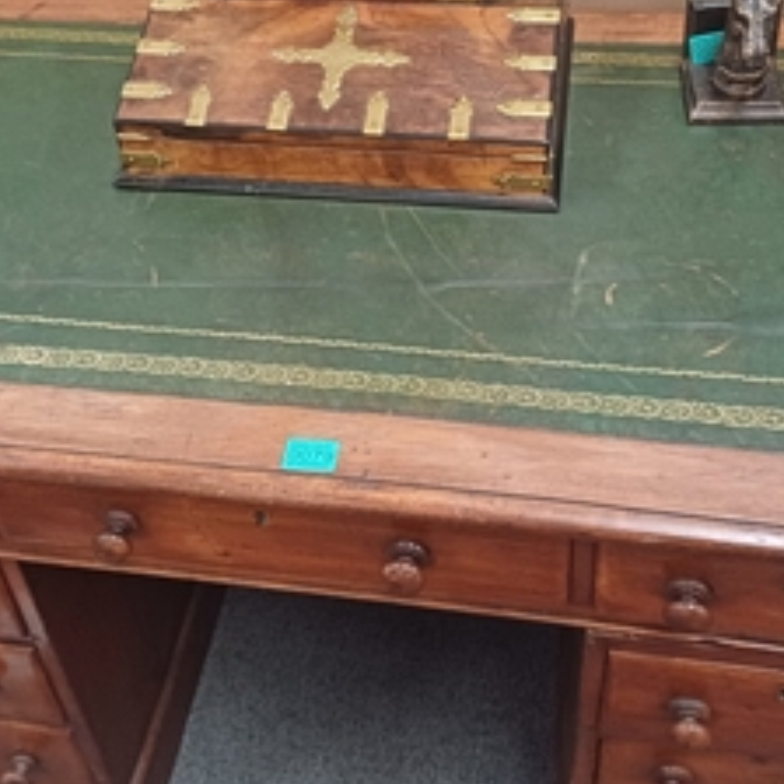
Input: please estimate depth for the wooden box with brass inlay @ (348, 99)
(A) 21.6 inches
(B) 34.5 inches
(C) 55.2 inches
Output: C
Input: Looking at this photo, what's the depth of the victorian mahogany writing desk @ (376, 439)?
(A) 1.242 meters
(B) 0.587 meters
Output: A
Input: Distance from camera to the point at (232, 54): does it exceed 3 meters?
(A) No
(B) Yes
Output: A
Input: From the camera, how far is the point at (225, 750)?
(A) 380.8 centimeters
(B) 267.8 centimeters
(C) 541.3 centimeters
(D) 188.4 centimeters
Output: D
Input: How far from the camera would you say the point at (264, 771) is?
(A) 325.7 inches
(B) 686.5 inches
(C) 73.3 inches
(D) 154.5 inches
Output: C
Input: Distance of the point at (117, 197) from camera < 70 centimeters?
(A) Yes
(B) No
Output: B
